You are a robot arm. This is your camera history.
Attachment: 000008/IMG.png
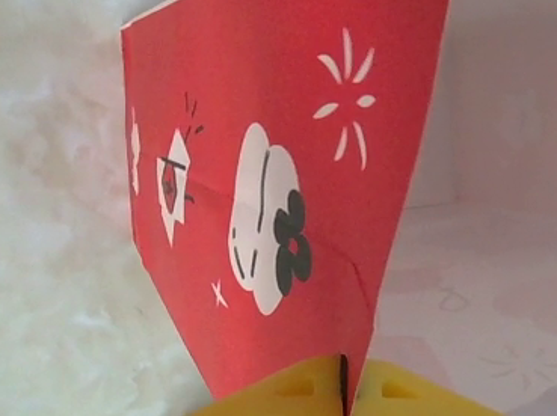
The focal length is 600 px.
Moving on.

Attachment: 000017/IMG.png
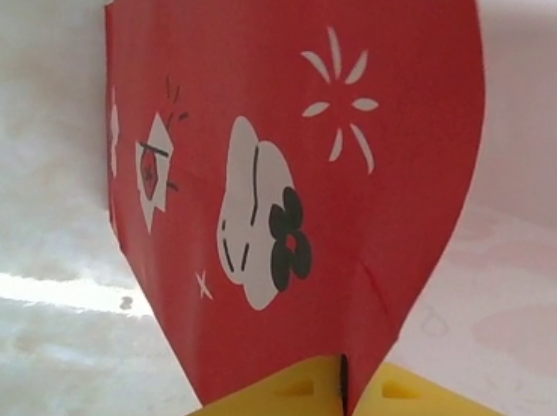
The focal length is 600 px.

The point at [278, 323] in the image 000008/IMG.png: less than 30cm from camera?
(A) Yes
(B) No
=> A
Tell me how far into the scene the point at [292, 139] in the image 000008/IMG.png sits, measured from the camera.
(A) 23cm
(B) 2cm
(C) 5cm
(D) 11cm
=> D
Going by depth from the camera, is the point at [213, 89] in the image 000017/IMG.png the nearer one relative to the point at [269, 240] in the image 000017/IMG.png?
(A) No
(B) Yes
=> A
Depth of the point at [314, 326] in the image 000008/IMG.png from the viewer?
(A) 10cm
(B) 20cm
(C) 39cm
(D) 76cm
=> A
